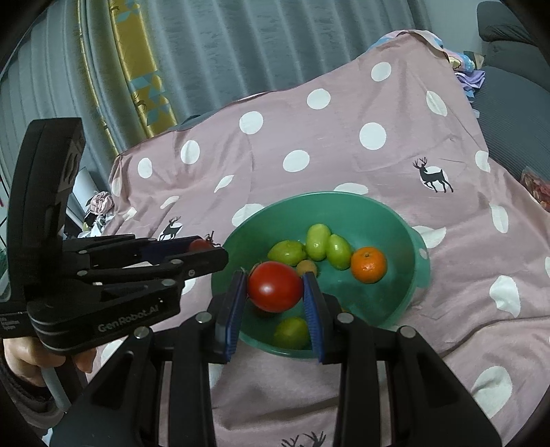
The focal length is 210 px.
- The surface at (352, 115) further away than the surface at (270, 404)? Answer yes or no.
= yes
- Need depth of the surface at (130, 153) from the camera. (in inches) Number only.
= 23.3
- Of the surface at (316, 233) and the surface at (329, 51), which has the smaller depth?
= surface at (316, 233)
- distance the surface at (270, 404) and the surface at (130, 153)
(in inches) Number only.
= 31.6
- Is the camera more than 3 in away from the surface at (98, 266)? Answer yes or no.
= yes
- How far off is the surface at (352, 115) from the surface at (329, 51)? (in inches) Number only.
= 23.6
